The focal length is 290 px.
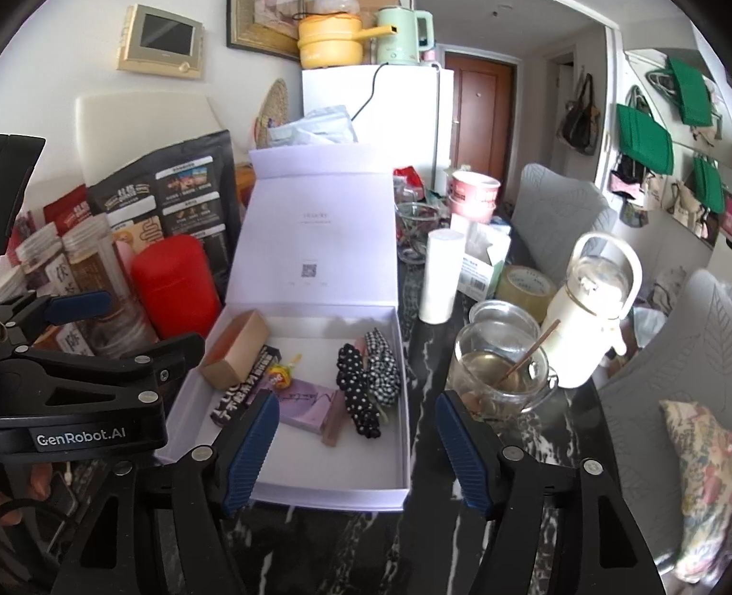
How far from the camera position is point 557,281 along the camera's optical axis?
52.2cm

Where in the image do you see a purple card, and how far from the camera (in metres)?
[306, 405], 0.280 metres

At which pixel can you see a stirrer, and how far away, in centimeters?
[533, 348], 22.8 centimeters

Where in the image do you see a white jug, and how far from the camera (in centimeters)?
[598, 305], 24.2 centimeters

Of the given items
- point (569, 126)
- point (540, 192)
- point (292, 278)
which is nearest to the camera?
point (292, 278)

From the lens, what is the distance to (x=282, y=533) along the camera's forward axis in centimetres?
18.6

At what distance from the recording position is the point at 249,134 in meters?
0.700

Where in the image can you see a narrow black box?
(246, 386)

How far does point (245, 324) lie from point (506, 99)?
3988 millimetres

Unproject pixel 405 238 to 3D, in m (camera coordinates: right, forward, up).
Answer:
(0.080, 0.592, 0.121)

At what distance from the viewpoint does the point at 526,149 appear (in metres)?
2.649

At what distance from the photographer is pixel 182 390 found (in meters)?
0.241

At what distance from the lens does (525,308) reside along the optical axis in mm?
411

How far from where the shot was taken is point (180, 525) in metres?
0.044

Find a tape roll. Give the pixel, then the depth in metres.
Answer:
(526, 286), 0.446 metres

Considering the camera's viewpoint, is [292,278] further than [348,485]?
Yes

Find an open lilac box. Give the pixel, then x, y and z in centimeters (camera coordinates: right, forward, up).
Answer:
(344, 460), at (-2.0, 24.8, -15.4)

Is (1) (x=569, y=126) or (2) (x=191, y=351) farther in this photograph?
(1) (x=569, y=126)

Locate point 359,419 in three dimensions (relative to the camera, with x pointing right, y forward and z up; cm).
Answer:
(-0.5, 25.2, -11.1)

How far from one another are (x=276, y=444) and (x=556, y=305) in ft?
1.143

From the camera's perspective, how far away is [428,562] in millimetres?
166

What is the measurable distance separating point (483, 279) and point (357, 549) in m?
0.399

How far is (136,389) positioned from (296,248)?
12.51 inches
